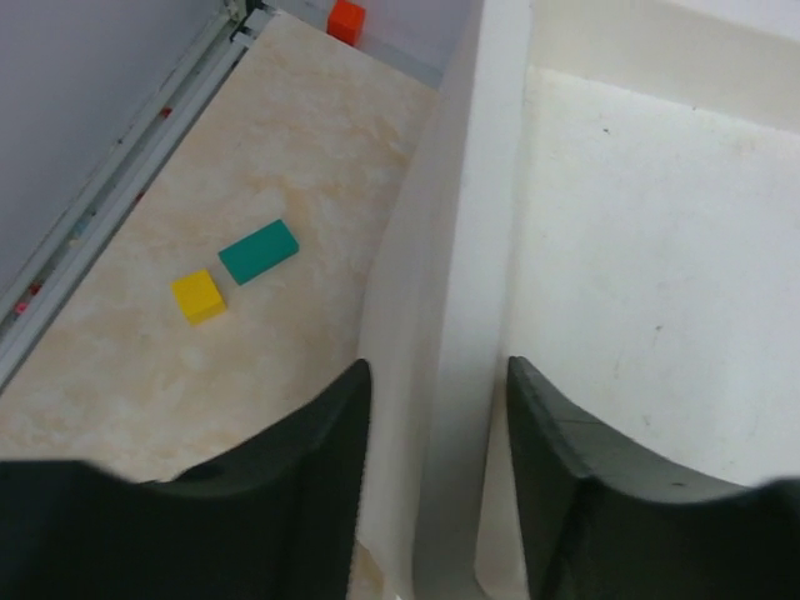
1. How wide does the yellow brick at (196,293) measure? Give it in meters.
0.026 meters
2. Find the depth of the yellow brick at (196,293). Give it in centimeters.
34.8 centimeters
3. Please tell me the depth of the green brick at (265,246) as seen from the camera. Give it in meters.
0.381 meters
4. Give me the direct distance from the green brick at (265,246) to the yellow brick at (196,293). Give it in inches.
2.3 inches
